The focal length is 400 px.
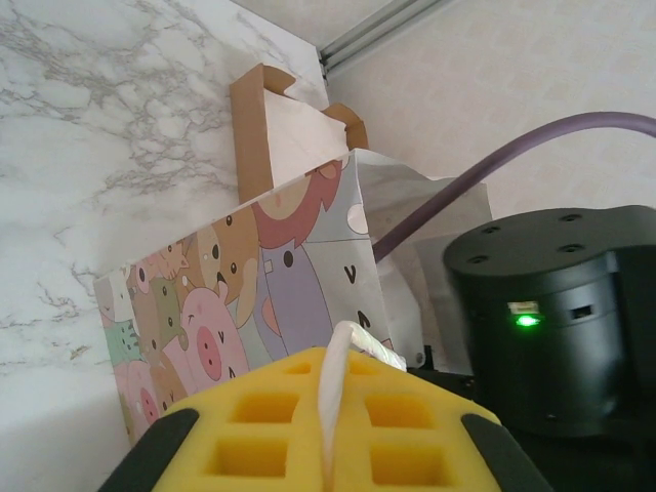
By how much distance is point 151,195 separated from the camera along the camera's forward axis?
0.363 metres

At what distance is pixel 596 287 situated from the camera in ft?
0.364

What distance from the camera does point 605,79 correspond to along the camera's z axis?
19.39 inches

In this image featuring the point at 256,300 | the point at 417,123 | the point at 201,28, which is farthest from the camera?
the point at 417,123

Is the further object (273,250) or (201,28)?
(201,28)

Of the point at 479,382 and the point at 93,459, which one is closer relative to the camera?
the point at 479,382

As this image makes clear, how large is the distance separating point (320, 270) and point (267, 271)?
0.099 ft

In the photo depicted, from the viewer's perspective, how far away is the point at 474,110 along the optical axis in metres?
0.590

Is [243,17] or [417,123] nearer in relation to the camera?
[243,17]

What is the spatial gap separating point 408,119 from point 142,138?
42.7cm

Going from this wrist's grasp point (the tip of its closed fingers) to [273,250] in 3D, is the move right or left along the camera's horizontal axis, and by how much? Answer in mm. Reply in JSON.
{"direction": "left", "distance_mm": 22}

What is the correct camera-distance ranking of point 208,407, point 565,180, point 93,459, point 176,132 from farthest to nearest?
point 565,180 → point 176,132 → point 93,459 → point 208,407

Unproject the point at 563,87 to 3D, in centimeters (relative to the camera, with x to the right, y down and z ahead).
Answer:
(31.0, -20.5, 52.0)

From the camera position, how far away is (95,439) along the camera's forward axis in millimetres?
283

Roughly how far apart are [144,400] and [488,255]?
24.5cm

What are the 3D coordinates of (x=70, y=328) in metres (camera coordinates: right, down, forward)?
(-0.185, 0.061, 0.287)

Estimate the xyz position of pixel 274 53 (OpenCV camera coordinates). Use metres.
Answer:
(-0.074, -0.269, 0.563)

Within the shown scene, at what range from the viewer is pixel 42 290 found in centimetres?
27.9

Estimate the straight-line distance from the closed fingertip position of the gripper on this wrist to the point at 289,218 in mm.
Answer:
68

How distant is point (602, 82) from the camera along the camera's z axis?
0.495m

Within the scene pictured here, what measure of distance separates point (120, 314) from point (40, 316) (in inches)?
2.15

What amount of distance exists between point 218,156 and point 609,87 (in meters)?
0.480

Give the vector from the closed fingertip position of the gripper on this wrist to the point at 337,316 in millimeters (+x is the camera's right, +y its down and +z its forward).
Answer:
(3, -5, 42)

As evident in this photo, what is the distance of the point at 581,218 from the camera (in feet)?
0.439

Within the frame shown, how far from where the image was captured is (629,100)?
1.575 feet

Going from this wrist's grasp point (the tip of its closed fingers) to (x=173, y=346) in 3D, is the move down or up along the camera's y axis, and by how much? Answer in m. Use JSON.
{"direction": "down", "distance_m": 0.029}

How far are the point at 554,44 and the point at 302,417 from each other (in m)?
0.624
